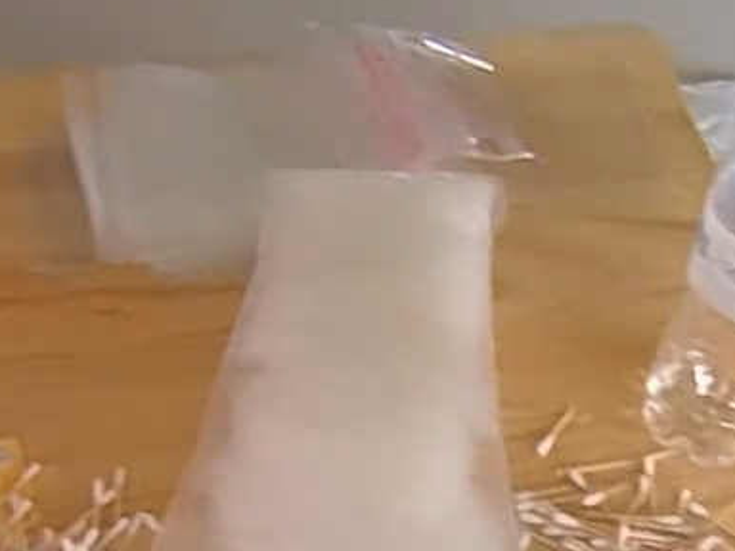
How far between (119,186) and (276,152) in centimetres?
9.9

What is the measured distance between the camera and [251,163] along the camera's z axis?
0.741 metres

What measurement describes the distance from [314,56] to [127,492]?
1.107ft

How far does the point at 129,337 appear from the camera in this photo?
2.200ft

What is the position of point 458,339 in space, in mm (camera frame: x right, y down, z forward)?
(47, 33, 620)

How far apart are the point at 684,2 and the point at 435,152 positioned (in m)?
1.068

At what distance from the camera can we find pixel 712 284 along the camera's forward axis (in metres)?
0.533

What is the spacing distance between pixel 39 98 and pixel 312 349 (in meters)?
0.303

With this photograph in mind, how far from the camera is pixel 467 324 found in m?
0.626

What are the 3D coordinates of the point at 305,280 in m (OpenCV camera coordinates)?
(-0.032, 0.002, 0.620)

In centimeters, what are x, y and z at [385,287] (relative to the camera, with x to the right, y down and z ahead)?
(1.0, 0.6, 62.5)

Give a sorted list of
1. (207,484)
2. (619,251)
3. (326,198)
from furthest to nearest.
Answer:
(619,251)
(326,198)
(207,484)

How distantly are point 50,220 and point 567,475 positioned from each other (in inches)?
13.39

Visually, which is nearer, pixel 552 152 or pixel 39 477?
pixel 39 477

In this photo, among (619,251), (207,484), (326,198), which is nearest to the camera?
(207,484)

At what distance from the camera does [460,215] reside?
65.4cm

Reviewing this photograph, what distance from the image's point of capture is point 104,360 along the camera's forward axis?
0.661m

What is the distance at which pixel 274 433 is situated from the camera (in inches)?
23.03

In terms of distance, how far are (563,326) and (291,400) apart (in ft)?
0.583

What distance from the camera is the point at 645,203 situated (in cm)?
74.0

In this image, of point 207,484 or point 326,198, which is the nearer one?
point 207,484

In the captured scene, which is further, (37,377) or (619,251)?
(619,251)

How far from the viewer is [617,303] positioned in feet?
2.276
